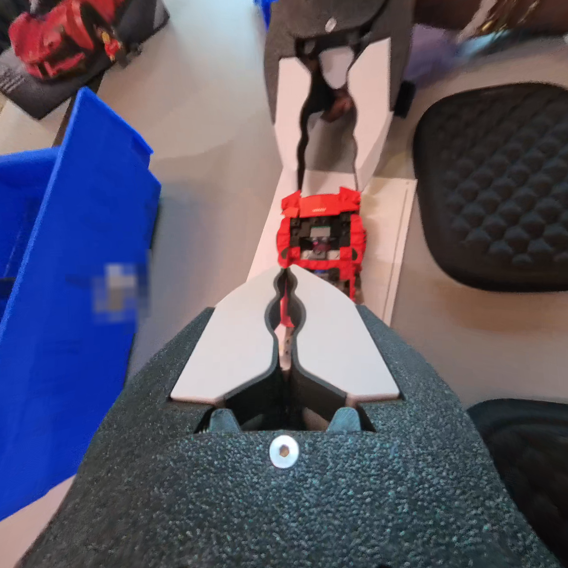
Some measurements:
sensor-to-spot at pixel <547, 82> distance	0.220 m
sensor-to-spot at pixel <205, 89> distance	0.316 m
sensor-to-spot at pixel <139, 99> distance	0.337 m
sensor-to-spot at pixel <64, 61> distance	0.341 m
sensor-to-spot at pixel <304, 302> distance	0.098 m
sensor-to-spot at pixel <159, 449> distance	0.054 m
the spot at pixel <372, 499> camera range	0.043 m
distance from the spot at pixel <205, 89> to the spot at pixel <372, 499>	0.417 m
